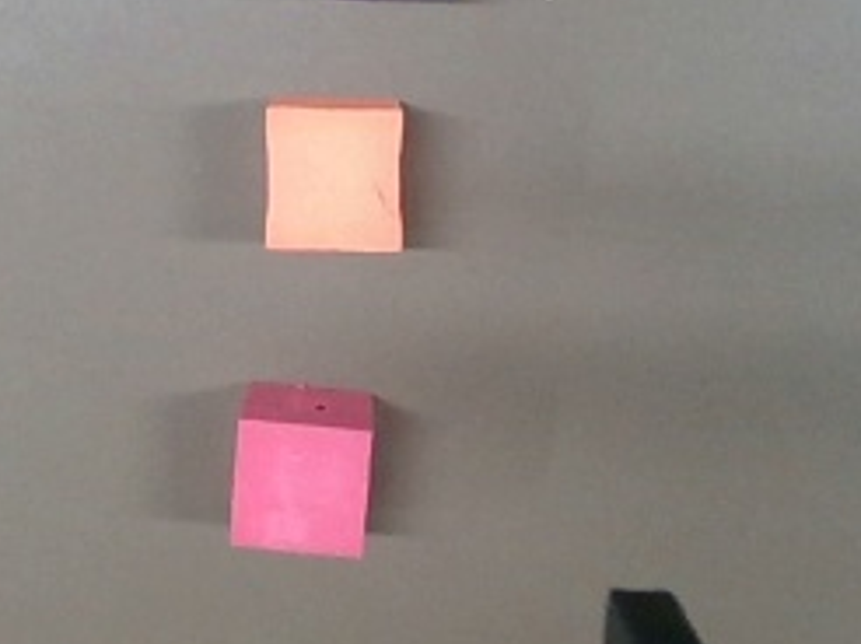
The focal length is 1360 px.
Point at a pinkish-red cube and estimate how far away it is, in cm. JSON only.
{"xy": [306, 435], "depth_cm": 60.1}
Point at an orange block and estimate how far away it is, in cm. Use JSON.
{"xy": [330, 148], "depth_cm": 58.4}
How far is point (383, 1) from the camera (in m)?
0.637
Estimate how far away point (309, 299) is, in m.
0.654
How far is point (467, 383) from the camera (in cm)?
65.4
